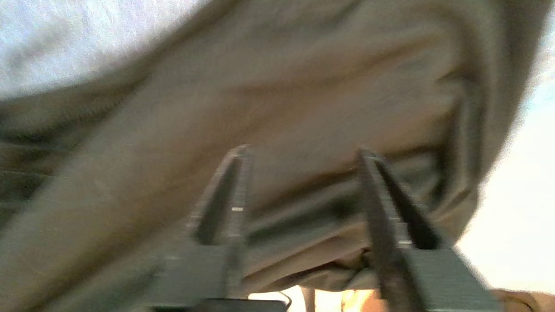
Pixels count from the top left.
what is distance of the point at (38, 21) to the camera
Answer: 6.6 inches
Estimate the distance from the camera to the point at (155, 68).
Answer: 6.9 inches
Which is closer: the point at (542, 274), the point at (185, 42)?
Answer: The point at (185, 42)
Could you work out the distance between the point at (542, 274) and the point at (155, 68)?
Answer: 14.2 inches
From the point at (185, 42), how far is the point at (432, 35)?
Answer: 5.7 inches
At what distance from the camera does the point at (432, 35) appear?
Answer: 6.5 inches
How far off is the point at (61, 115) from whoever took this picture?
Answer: 7.4 inches
